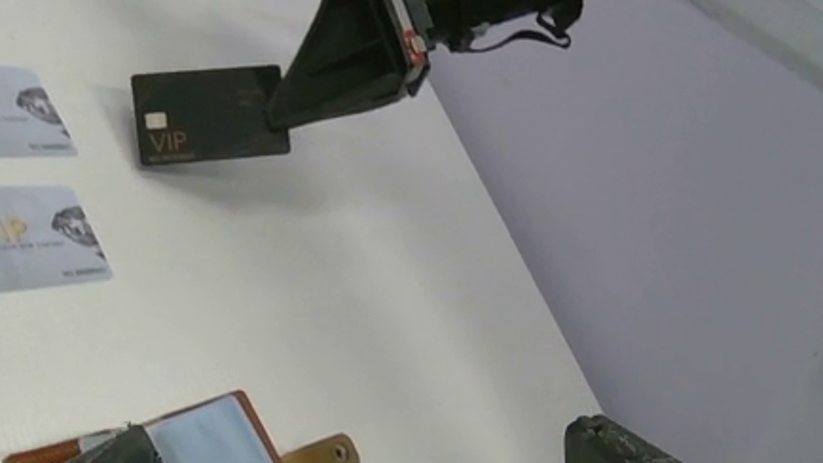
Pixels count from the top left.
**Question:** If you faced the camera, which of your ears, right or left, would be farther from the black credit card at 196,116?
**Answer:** Left

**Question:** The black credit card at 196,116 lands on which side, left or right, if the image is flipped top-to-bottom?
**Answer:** Left

